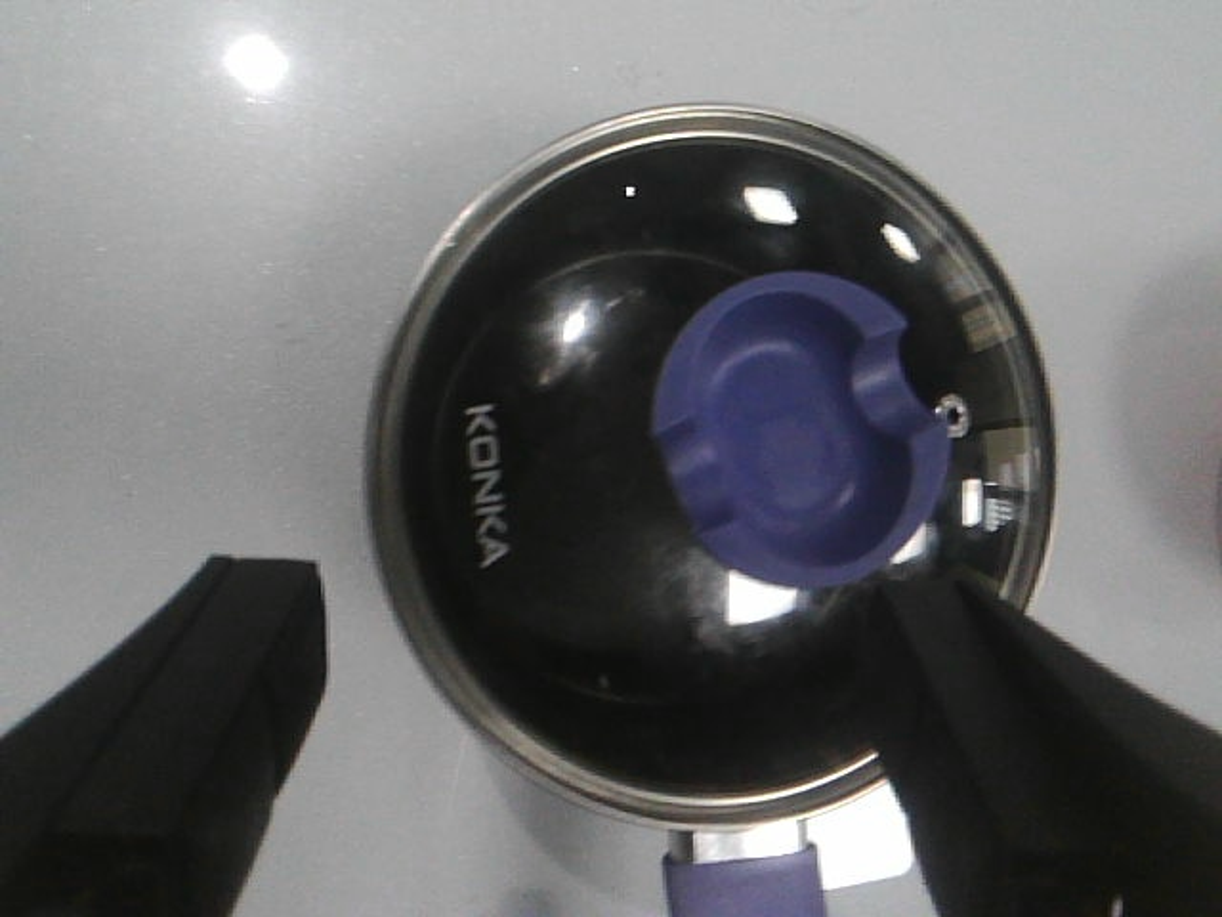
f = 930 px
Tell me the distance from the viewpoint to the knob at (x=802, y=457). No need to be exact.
0.19 meters.
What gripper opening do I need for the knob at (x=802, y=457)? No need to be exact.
It's about 0.05 meters across.
